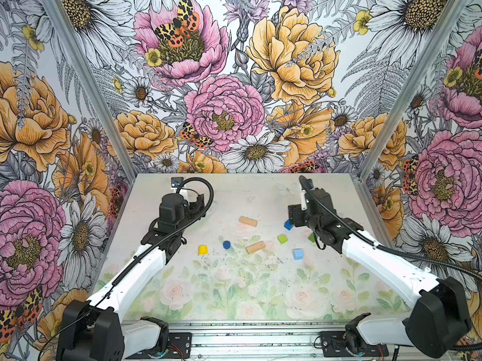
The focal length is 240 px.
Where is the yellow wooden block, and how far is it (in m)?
(202, 249), 0.960 m
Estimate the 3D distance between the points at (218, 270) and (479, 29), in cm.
108.5
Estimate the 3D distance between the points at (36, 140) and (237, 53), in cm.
67.6
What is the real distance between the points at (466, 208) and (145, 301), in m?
1.067
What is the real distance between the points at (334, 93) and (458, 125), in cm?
40.8
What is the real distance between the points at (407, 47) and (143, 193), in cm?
119.0
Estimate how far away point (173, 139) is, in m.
1.097
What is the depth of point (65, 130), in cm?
77.7
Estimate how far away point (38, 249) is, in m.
0.672
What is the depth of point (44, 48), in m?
0.691
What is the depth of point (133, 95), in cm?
93.9
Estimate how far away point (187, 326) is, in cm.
81.4
